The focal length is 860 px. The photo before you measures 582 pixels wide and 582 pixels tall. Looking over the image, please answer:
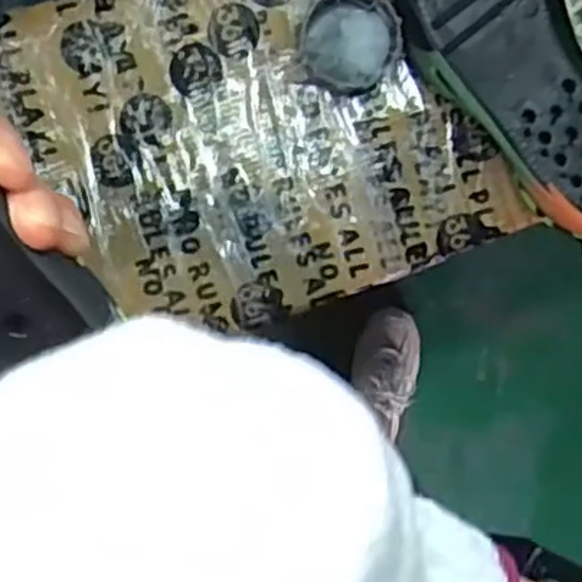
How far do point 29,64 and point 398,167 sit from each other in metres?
0.246

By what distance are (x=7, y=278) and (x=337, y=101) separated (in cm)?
36.2

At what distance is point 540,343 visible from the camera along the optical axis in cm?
129.1

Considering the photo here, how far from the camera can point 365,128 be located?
56.4 cm

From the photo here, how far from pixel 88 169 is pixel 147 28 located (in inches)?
3.83

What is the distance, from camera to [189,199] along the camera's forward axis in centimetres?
55.6

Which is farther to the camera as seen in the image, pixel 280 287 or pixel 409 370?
pixel 409 370

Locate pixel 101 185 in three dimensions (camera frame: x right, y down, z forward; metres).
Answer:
(-0.123, -0.069, 0.552)

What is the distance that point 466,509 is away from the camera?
130.0 cm

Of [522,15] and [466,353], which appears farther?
[466,353]

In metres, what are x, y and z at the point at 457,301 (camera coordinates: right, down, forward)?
(0.249, 0.017, 1.305)

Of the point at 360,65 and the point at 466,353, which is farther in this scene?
the point at 466,353

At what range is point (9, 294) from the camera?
0.237 m

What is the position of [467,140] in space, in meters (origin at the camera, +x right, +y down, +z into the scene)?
(0.115, -0.098, 0.569)

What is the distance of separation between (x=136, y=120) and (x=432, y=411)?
2.877 feet

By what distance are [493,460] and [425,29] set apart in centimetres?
89.8

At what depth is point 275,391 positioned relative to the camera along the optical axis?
0.191m

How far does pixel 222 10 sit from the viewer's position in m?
0.548

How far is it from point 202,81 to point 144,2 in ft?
0.201

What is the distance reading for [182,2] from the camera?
0.547 m

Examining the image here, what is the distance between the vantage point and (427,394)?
1.319 metres
